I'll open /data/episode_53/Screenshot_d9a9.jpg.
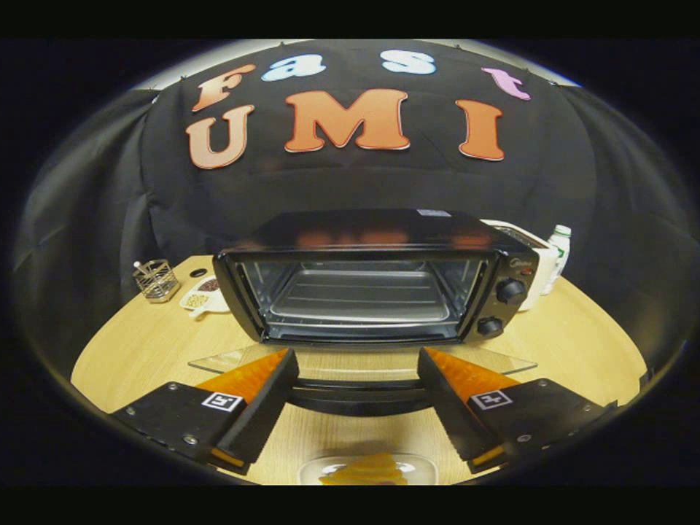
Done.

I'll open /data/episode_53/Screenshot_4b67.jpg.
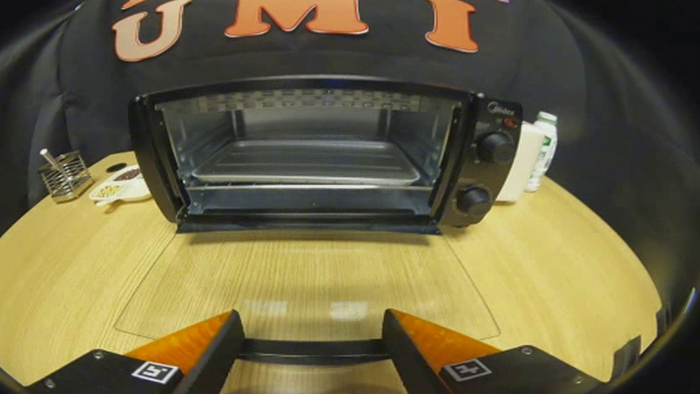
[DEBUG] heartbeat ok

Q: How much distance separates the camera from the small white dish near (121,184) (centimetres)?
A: 35.6
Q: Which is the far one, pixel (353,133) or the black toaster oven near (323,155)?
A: pixel (353,133)
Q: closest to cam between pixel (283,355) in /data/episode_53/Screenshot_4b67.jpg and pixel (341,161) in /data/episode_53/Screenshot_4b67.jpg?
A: pixel (283,355) in /data/episode_53/Screenshot_4b67.jpg
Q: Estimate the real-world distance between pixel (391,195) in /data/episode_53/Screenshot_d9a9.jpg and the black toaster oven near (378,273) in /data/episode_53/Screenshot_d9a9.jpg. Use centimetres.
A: 38.2
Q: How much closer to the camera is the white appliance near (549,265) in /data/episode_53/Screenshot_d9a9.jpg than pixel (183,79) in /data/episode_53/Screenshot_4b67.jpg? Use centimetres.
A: 31.0
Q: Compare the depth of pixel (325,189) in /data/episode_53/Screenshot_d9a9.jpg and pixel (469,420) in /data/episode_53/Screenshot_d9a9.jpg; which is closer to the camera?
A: pixel (469,420) in /data/episode_53/Screenshot_d9a9.jpg
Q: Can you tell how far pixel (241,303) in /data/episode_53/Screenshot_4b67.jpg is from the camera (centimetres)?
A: 19.7
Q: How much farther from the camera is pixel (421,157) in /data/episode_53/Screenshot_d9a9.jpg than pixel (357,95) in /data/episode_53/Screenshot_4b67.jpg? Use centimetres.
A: 38.9
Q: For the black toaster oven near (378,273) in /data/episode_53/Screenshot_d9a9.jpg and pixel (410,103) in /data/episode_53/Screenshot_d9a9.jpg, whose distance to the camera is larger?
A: pixel (410,103) in /data/episode_53/Screenshot_d9a9.jpg
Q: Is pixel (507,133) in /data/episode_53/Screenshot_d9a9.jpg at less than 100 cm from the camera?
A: yes
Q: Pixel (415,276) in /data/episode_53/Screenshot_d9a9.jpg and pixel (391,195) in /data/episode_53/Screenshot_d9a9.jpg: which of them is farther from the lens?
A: pixel (391,195) in /data/episode_53/Screenshot_d9a9.jpg
